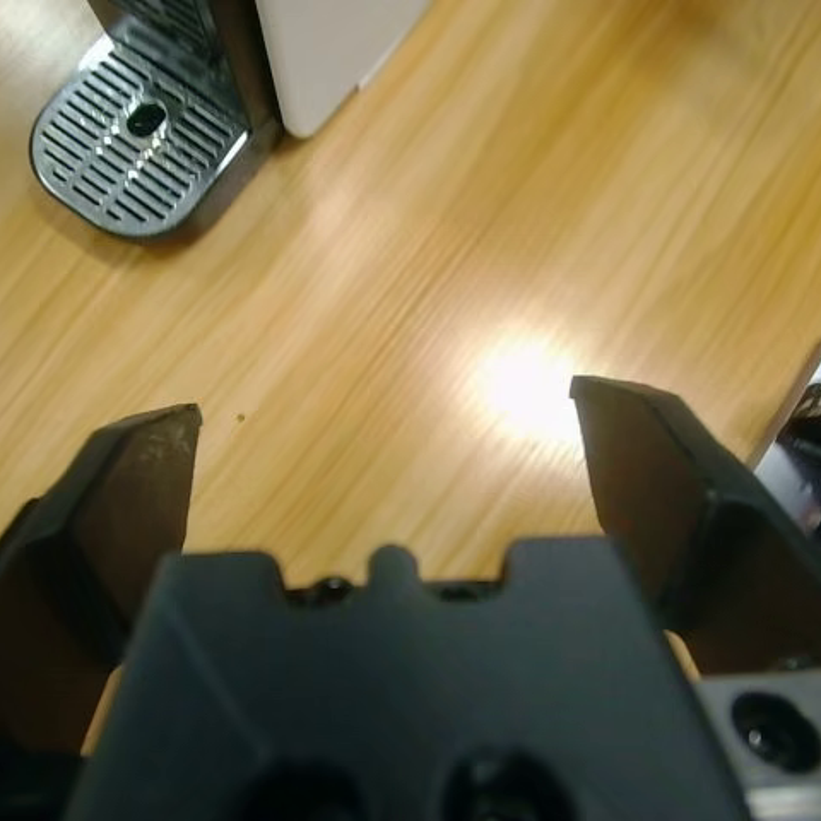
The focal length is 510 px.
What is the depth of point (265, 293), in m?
0.249
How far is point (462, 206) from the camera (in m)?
0.256
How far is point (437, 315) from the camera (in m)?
0.251
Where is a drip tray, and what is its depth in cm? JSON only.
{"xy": [130, 146], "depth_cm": 22.7}
